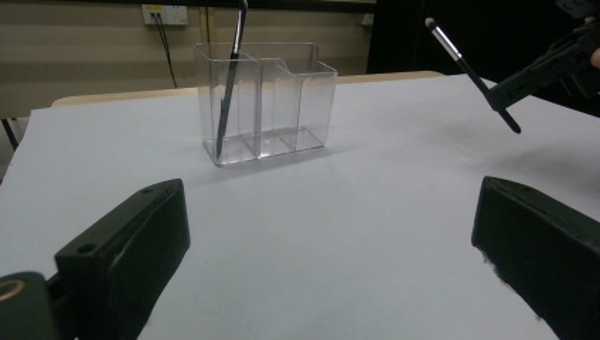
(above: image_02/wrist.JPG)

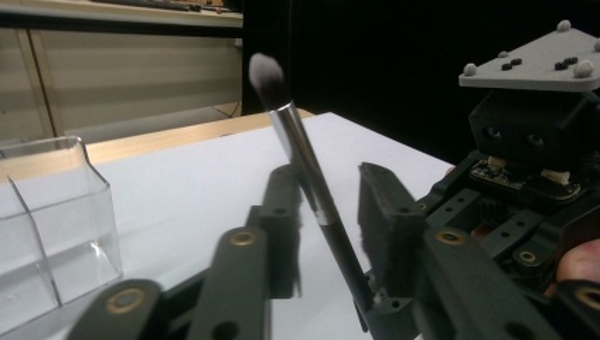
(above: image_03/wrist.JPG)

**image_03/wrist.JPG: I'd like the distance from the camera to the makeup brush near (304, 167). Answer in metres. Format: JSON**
{"answer_m": 0.088}

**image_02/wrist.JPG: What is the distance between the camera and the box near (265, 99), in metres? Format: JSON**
{"answer_m": 0.278}

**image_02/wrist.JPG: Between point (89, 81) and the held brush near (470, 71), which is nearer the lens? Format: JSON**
{"answer": "held brush near (470, 71)"}

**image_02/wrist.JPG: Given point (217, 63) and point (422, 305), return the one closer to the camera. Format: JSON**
{"answer": "point (422, 305)"}

